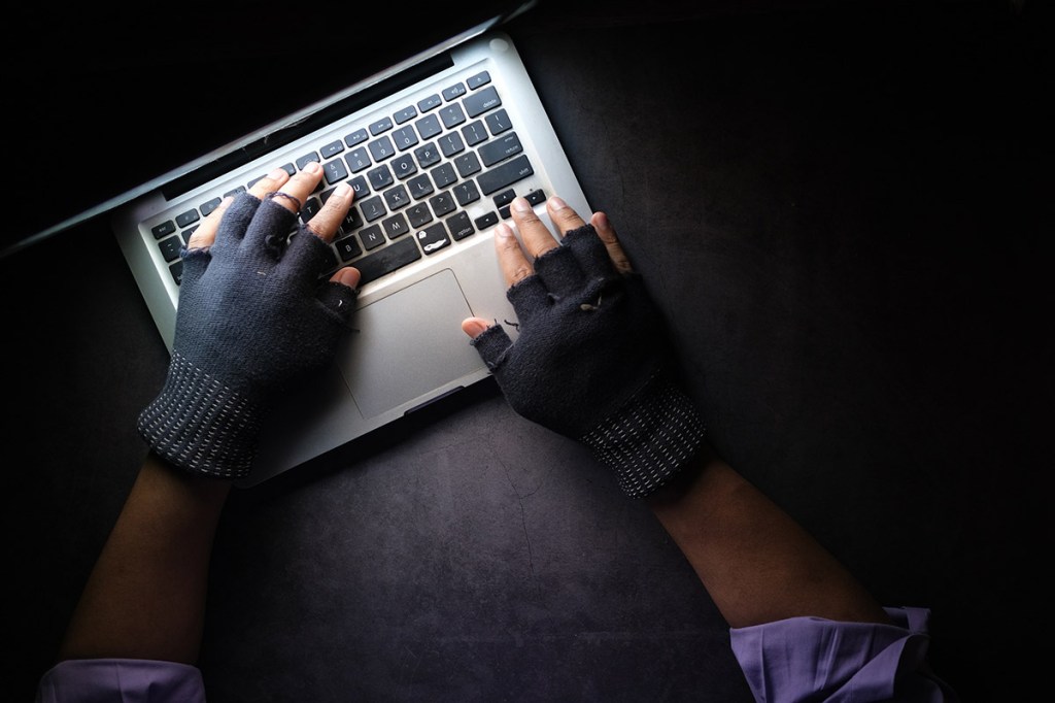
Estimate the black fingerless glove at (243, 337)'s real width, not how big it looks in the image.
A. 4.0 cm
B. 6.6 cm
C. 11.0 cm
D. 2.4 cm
C.
